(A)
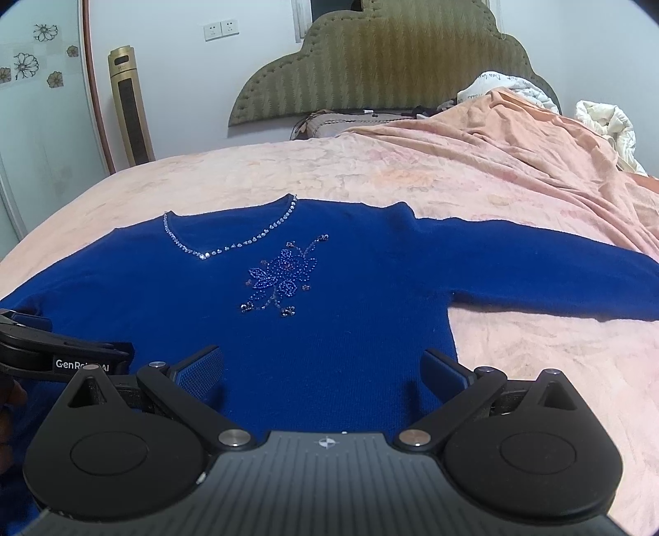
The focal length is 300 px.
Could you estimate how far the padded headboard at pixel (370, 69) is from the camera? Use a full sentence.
The padded headboard at pixel (370, 69) appears at a camera distance of 125.6 centimeters.

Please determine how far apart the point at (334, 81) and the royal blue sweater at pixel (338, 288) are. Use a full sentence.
The 3D distance between the point at (334, 81) and the royal blue sweater at pixel (338, 288) comes to 141.1 centimeters.

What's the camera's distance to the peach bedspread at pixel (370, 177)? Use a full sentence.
The estimated depth of the peach bedspread at pixel (370, 177) from the camera is 44.5 centimeters.

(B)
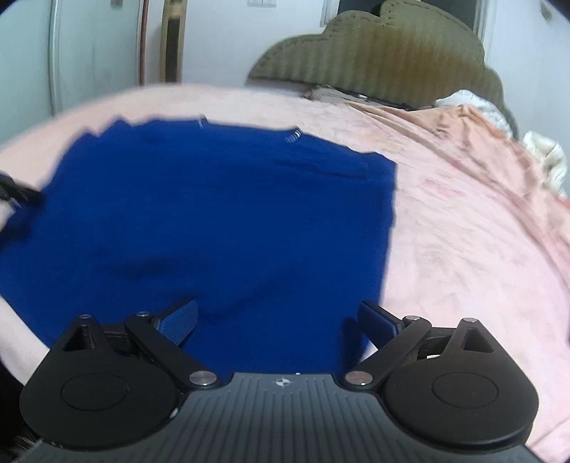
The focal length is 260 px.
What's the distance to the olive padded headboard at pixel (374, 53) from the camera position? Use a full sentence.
The olive padded headboard at pixel (374, 53) is at a depth of 121.6 centimeters.

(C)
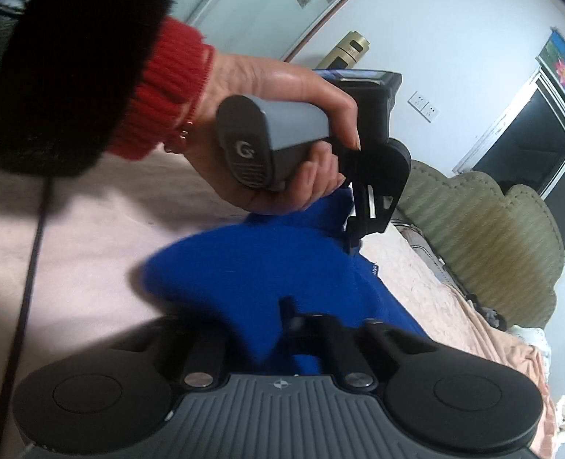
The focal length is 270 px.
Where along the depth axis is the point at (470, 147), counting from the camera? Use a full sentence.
The point at (470, 147) sits 121.4 centimeters from the camera.

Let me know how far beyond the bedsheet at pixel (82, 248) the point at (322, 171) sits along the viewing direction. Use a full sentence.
The additional distance from the camera to the point at (322, 171), beyond the bedsheet at pixel (82, 248), is 6.5 centimeters.

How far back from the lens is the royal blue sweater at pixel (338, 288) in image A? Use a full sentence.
The distance from the camera to the royal blue sweater at pixel (338, 288) in image A comes out to 23.6 centimeters.

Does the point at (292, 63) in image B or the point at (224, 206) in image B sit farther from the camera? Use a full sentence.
Looking at the point at (292, 63) in image B and the point at (224, 206) in image B, the one further back is the point at (292, 63) in image B.

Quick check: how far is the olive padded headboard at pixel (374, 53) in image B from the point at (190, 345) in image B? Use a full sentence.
Measured in 3D, the distance from the olive padded headboard at pixel (374, 53) in image B to the point at (190, 345) in image B is 169.4 centimeters.

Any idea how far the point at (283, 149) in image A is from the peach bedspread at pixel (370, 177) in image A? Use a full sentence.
The vector from the point at (283, 149) in image A to the peach bedspread at pixel (370, 177) in image A has a length of 28.3 centimeters.

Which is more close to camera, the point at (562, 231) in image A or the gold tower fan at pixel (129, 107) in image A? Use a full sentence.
Measured from the camera, the closer of the point at (562, 231) in image A and the gold tower fan at pixel (129, 107) in image A is the point at (562, 231) in image A.

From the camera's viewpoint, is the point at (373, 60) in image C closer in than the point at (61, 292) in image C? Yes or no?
no

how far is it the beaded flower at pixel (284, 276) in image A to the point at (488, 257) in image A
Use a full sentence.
Between the beaded flower at pixel (284, 276) in image A and the point at (488, 257) in image A, the distance is 18.3 centimeters.

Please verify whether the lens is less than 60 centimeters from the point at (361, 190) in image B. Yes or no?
yes

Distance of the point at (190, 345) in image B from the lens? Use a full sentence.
Along the camera's viewing axis, the point at (190, 345) in image B is 12.7 centimeters out.

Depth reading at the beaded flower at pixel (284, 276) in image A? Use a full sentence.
The estimated depth of the beaded flower at pixel (284, 276) in image A from the camera is 25.4 centimeters.

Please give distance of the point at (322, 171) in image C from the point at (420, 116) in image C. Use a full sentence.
The real-world distance between the point at (322, 171) in image C and the point at (420, 116) in image C is approximately 143.3 centimeters.

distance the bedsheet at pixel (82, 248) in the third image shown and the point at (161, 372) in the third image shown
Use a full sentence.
The actual distance between the bedsheet at pixel (82, 248) in the third image shown and the point at (161, 372) in the third image shown is close to 7.7 centimeters.

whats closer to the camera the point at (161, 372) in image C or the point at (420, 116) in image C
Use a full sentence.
Out of the point at (161, 372) in image C and the point at (420, 116) in image C, closest to the camera is the point at (161, 372) in image C.

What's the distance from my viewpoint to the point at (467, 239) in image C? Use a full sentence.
From the lens, the point at (467, 239) in image C is about 129.5 centimeters away.

